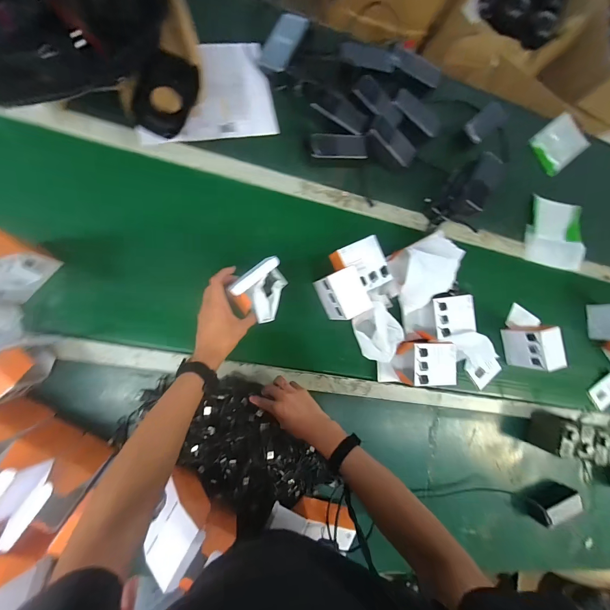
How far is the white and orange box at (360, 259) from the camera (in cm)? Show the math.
Edges: (334, 271), (382, 250)
Real size: about 12.2 cm
Size in the image = sqrt((382 - 334)^2 + (271 - 250)^2) = 52 px
Focal length: about 310 px
Distance = focal length * real size / size in the image = 310 * 12.2 / 52 = 72.7 cm
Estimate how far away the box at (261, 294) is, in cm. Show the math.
Edges: (235, 313), (284, 277)
Real size: about 11.0 cm
Size in the image = sqrt((284 - 235)^2 + (313 - 277)^2) = 61 px
Distance = focal length * real size / size in the image = 310 * 11.0 / 61 = 55.9 cm
